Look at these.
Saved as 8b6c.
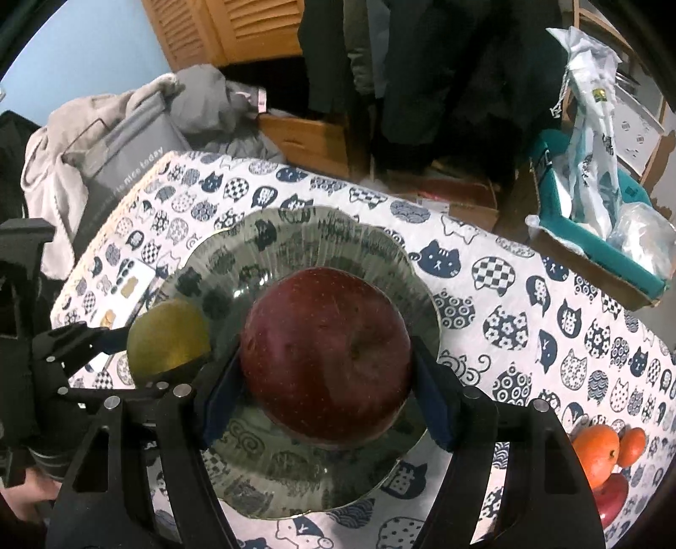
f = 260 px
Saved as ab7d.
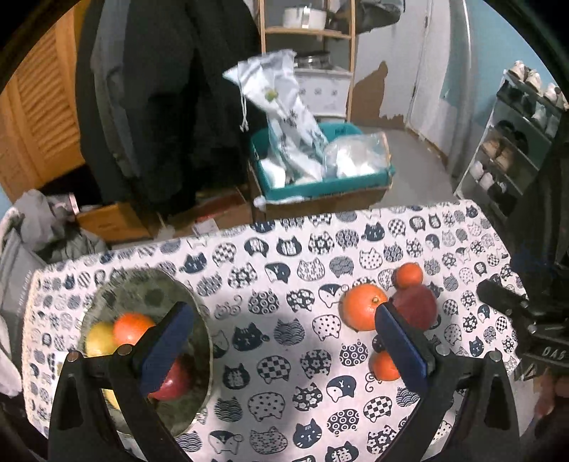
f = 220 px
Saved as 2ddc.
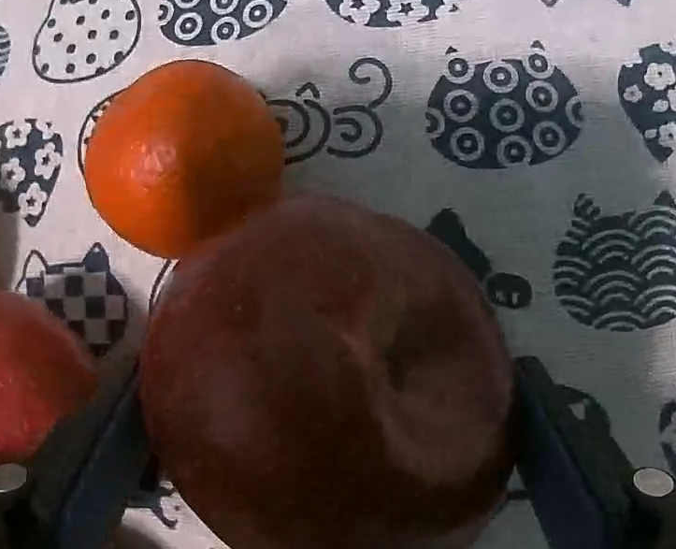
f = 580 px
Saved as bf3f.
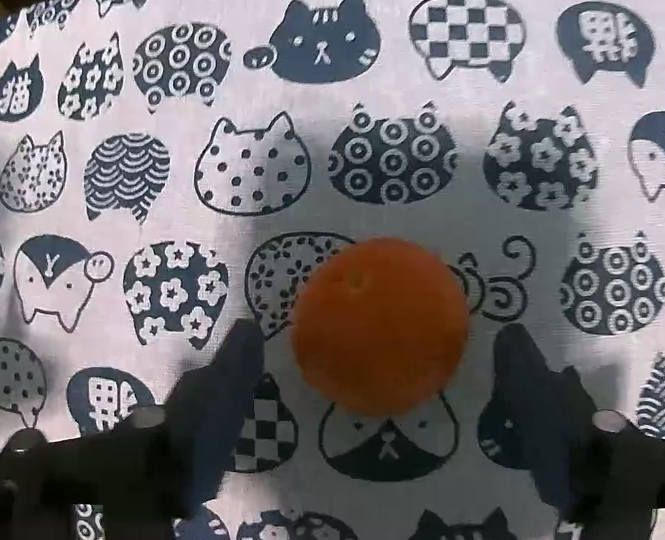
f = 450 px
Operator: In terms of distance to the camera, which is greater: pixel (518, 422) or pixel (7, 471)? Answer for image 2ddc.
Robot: pixel (518, 422)
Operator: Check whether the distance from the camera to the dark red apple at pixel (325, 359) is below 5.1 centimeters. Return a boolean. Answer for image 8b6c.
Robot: false
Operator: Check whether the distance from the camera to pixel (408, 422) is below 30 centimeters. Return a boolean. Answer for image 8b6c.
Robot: true
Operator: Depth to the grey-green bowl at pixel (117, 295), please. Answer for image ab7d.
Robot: 28.2 centimeters
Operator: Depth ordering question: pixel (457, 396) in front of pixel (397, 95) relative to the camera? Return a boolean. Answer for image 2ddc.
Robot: true
